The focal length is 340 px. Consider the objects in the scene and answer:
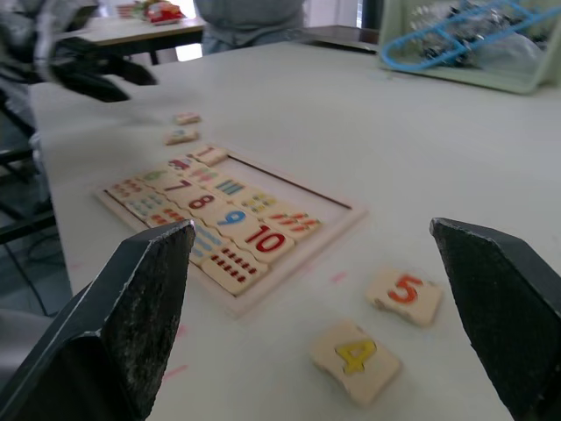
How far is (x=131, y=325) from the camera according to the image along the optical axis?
0.063m

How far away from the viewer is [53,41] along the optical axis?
0.367 m

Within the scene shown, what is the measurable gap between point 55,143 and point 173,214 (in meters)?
0.260

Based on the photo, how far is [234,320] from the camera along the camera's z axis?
18.1 centimetres

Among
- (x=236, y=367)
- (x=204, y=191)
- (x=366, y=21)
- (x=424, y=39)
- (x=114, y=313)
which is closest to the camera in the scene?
(x=114, y=313)

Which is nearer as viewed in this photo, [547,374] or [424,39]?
[547,374]

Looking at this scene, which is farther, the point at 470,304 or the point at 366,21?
the point at 366,21

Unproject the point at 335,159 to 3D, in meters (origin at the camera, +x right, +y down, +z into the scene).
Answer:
(0.053, -0.049, 0.319)

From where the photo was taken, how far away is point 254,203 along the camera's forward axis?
263 mm

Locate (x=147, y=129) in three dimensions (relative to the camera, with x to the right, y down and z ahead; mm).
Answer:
(-163, -102, 424)

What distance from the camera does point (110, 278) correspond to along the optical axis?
0.064 metres

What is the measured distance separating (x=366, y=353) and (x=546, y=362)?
103 mm

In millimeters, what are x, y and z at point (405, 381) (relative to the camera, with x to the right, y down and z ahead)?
(55, 74, 147)

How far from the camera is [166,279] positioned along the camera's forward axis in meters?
0.079

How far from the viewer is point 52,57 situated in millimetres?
368

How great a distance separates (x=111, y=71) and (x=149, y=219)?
0.308 metres

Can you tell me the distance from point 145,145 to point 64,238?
0.163 m

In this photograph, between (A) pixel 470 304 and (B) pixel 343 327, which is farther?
(B) pixel 343 327

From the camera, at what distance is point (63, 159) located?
37.1 cm

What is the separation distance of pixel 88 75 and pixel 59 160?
10.7 centimetres

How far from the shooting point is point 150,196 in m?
0.281

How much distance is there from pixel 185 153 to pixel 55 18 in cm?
20.0

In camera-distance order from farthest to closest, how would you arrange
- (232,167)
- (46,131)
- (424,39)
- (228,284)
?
(424,39)
(46,131)
(232,167)
(228,284)
